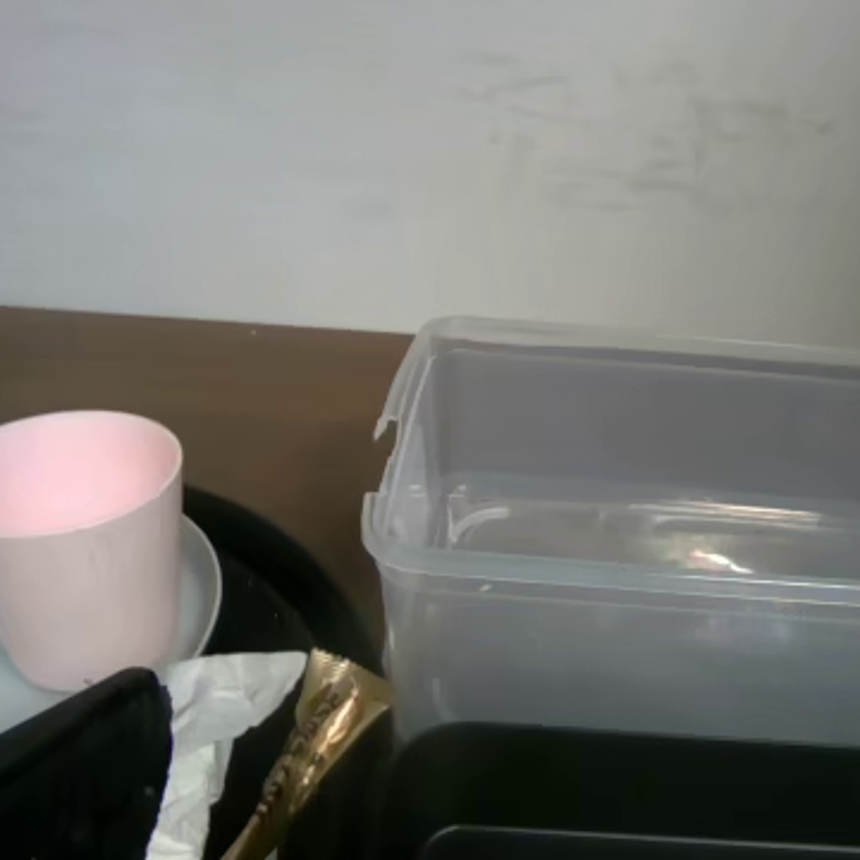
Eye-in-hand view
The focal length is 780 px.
Prompt: Distance of the pink cup near 56,490 from the lens?
Response: 29.4 centimetres.

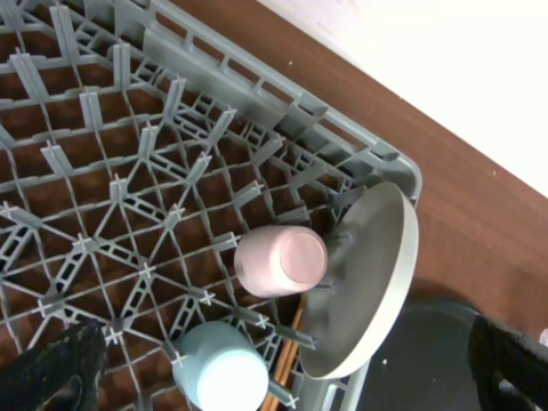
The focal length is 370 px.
Prompt: Distance of the pink cup near 280,262 from the lens?
Response: 32.0 centimetres.

